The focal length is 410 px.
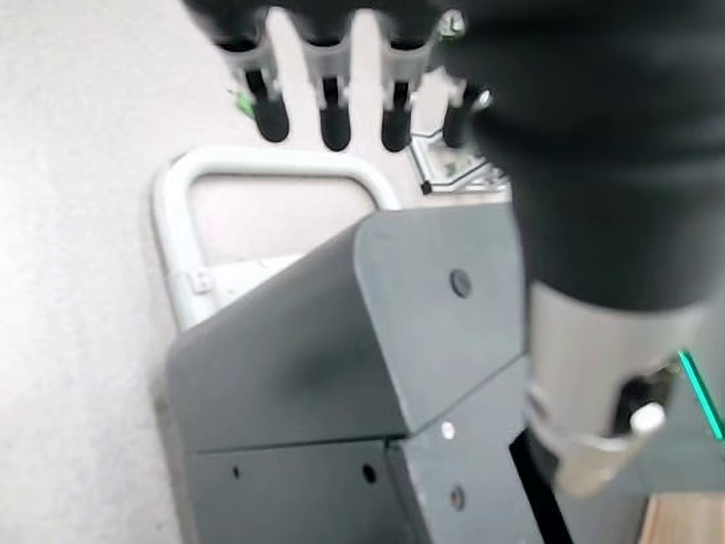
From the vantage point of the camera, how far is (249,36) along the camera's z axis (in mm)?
102

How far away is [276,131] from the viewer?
0.154 metres

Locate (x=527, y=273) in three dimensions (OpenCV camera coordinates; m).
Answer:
(0.034, 0.000, 0.083)

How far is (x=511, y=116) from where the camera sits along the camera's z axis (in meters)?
0.065

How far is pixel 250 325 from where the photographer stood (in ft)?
1.099

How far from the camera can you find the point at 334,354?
257 mm

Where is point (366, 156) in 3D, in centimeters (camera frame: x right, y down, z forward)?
(1.0, -28.1, 101.0)

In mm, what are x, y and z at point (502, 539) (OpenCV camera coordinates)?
(80, 154, 232)

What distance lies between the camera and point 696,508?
13.23 inches

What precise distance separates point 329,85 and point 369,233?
0.401 feet

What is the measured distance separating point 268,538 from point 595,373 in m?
0.330

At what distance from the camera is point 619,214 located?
2.39 inches

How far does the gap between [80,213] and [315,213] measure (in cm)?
37.9

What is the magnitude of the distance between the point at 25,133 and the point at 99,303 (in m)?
0.239

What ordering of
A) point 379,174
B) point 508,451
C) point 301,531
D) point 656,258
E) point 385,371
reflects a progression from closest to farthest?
1. point 656,258
2. point 385,371
3. point 508,451
4. point 301,531
5. point 379,174

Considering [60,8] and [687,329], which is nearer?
[687,329]

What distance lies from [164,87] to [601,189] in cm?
81.1

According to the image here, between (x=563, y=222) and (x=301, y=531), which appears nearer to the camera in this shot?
(x=563, y=222)

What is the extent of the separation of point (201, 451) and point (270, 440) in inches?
5.38

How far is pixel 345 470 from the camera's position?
251 millimetres

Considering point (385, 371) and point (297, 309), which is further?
point (297, 309)

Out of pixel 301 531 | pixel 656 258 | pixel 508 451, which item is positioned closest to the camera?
pixel 656 258

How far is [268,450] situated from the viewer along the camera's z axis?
12.52 inches
